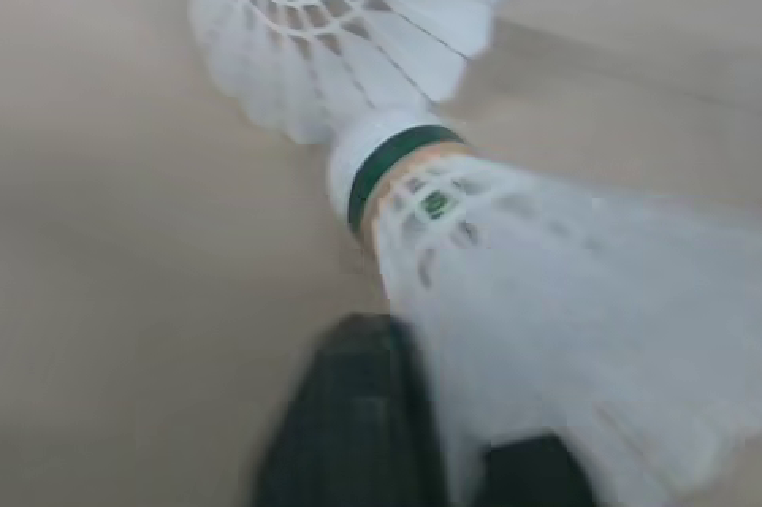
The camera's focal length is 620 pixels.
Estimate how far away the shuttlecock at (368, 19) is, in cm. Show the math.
Physical size ≈ 7.4 cm
Edge pixels: (190, 19), (491, 19)
Apparent size = 491 − 190 = 301 px
Depth = focal length × physical size ÷ apparent size = 620 × 7.4 ÷ 301 = 15.2 cm
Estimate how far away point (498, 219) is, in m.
0.10
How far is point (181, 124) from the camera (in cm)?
14.0
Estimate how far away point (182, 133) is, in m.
0.14
